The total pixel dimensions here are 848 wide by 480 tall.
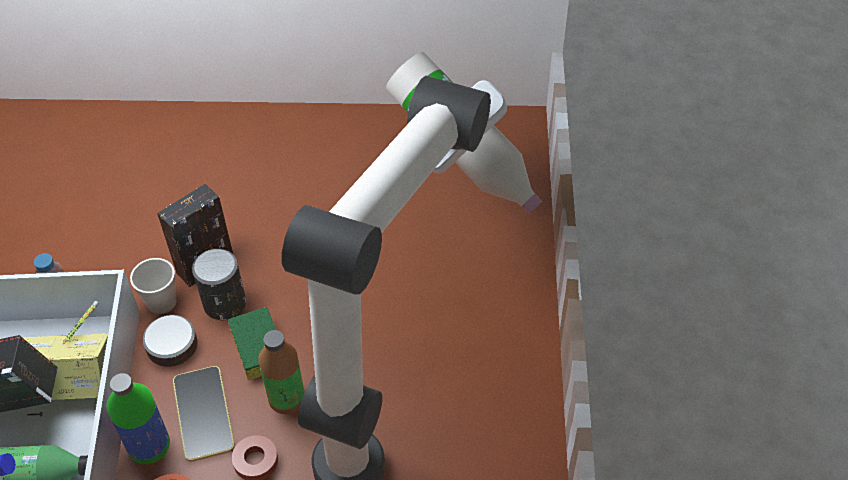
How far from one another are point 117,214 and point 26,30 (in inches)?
15.90

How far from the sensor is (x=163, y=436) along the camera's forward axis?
5.290 ft

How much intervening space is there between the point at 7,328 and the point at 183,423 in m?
0.377

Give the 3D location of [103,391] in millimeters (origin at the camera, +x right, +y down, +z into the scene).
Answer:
(-478, 226, 1571)

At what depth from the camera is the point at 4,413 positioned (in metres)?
1.683

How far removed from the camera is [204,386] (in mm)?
1704

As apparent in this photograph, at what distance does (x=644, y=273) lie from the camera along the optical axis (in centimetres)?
283.9

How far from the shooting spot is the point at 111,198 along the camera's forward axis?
1.973 metres

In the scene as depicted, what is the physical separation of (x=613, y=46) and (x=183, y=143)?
179.4 centimetres

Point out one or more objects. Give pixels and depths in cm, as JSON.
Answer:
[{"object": "cup", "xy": [153, 281], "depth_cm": 181.4}, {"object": "bottle", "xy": [281, 373], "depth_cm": 158.6}]

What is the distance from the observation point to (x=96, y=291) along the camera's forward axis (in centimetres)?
174.4

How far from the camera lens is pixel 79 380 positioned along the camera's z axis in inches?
64.74

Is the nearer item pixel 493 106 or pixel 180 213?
pixel 493 106

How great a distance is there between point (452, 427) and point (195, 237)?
534mm

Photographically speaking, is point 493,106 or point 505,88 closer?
point 493,106

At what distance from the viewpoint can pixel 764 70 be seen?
3339mm

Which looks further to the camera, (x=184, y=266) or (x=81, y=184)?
(x=81, y=184)

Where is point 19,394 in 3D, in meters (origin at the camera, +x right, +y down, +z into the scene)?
(-0.604, 0.231, 1.572)
